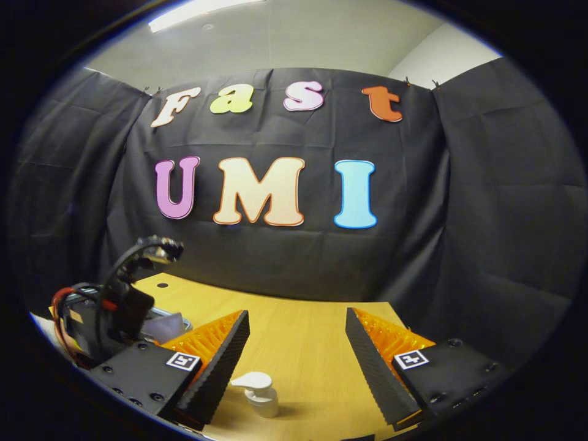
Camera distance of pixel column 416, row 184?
0.762m

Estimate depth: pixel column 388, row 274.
0.786m

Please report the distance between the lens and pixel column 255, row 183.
0.801m

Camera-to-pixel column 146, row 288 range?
0.647m

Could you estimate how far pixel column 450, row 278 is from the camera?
0.659m

